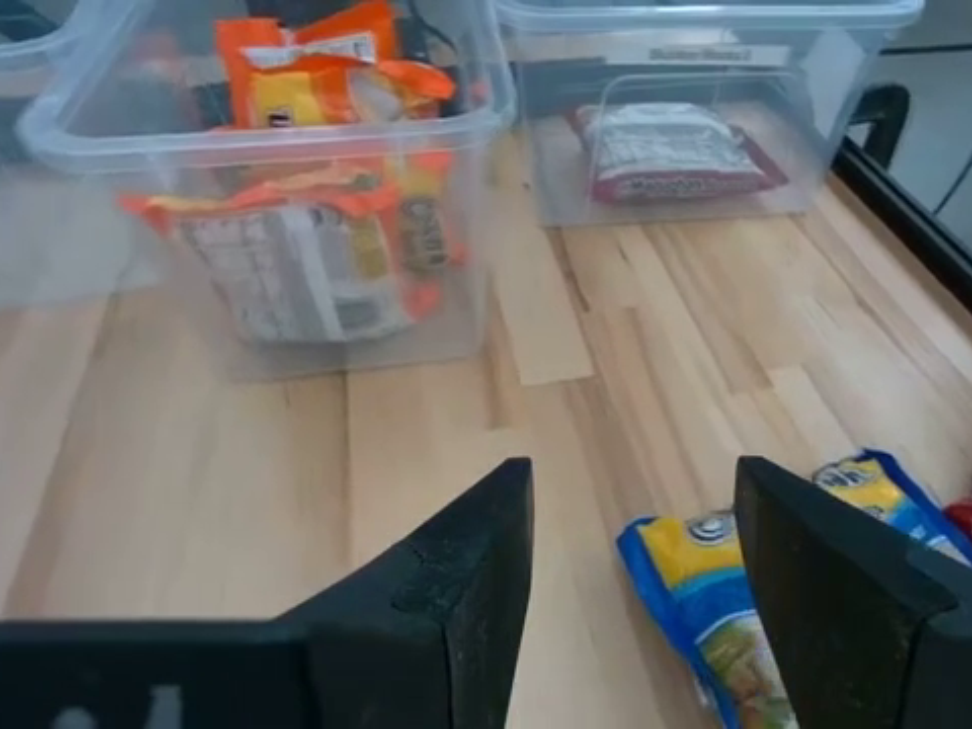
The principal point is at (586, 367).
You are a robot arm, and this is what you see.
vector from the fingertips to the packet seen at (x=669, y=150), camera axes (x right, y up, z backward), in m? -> (0.048, 0.161, -0.320)
